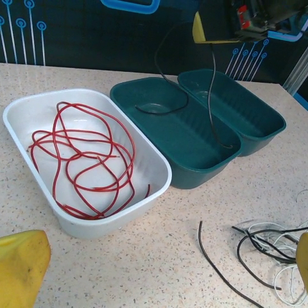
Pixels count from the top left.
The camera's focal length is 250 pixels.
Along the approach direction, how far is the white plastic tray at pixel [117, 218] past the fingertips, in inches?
5.8
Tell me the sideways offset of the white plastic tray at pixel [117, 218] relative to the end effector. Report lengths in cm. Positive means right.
-6.1
